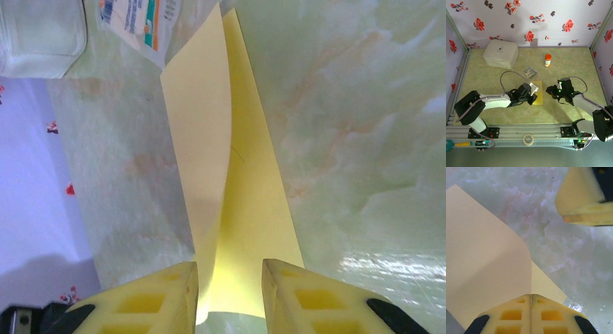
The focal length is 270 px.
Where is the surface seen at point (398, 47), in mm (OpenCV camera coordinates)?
(64, -44, 99)

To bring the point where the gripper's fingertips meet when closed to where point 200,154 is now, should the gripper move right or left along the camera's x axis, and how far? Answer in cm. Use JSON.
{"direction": "left", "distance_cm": 2.0}

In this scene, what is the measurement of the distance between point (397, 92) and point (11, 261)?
803 millimetres

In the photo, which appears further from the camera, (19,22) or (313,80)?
(19,22)

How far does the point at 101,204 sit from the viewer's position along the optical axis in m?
0.47

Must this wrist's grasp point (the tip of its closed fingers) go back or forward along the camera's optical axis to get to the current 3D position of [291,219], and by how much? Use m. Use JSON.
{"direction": "forward", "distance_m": 0.062}

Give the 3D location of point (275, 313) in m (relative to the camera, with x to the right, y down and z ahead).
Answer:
(0.013, 0.039, 0.072)

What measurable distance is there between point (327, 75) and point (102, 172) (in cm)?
39.1

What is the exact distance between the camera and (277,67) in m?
0.14

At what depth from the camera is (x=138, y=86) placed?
10.58 inches

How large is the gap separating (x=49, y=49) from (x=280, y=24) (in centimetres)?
34.1

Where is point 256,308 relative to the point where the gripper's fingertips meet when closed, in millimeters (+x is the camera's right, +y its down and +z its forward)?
(21, 66, 103)

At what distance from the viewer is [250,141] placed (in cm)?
16.6

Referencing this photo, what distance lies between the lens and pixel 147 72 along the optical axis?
0.813 feet

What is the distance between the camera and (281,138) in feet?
0.49

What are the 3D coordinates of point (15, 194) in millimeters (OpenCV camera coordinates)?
(-507, 65, 650)

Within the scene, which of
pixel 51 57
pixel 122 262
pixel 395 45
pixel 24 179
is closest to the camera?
pixel 395 45

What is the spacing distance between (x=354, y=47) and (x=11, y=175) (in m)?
0.79

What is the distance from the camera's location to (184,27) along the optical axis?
0.19 m

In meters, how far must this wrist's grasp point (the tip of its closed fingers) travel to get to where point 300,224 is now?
0.07

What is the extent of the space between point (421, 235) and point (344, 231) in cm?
3.2

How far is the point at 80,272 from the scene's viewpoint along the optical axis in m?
0.70

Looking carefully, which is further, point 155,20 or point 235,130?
point 155,20

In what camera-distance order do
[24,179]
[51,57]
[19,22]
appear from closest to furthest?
[19,22]
[51,57]
[24,179]

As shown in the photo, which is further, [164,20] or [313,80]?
[164,20]

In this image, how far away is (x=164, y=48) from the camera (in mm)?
213

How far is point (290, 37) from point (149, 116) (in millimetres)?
169
